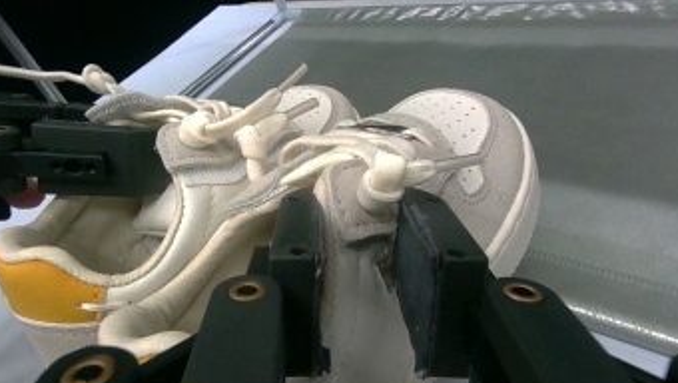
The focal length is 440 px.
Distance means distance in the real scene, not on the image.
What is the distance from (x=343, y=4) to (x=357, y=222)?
0.421 metres

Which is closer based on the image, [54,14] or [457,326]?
[457,326]

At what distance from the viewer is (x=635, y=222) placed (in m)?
0.198

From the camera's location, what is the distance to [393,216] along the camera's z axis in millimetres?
99

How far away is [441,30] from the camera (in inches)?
14.58

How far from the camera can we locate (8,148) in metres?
0.125

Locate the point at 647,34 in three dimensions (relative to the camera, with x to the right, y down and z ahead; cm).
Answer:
(20.1, -10.2, 29.6)

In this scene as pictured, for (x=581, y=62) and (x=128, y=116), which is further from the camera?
(x=581, y=62)

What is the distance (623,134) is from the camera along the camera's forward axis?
23.7 cm

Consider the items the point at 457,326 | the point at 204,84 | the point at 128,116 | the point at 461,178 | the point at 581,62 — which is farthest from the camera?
the point at 204,84

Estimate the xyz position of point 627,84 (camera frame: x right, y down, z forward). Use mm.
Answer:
(169, -63, 265)

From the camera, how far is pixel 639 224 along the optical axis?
7.74 inches

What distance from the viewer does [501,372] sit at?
0.211 feet

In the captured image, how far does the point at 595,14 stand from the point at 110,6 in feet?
3.019

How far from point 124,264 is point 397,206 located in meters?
0.095

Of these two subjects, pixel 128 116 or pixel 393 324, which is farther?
pixel 128 116

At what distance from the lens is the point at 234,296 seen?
2.59 inches

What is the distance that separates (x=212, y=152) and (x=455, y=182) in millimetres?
71

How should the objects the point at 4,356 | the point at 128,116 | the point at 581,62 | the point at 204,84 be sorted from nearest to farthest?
1. the point at 128,116
2. the point at 4,356
3. the point at 581,62
4. the point at 204,84

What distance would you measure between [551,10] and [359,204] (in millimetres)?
326

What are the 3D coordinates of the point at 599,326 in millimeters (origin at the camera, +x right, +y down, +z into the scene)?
(99, 51, 168)

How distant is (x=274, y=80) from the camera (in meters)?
0.381
